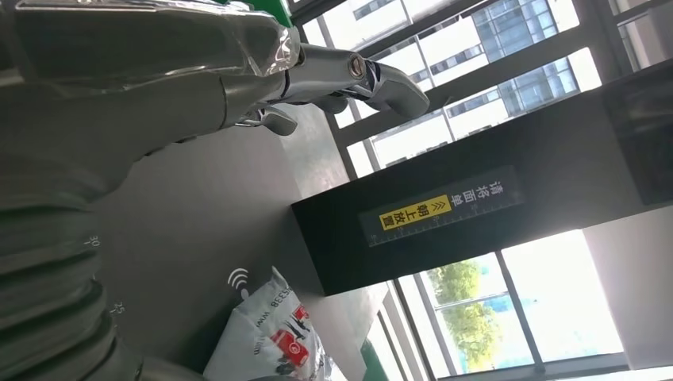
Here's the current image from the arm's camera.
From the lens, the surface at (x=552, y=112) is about 377 millimeters away.
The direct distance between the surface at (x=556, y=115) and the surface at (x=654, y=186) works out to 120 millimeters.
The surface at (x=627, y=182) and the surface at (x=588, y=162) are 42 millimeters apart.
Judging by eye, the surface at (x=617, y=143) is 360 millimeters from the camera.
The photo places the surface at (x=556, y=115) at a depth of 377 millimeters.
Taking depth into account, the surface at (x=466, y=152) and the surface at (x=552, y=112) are 100 millimeters apart.
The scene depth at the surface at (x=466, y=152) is 411 millimeters.
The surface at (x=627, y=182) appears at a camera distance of 361 millimeters.
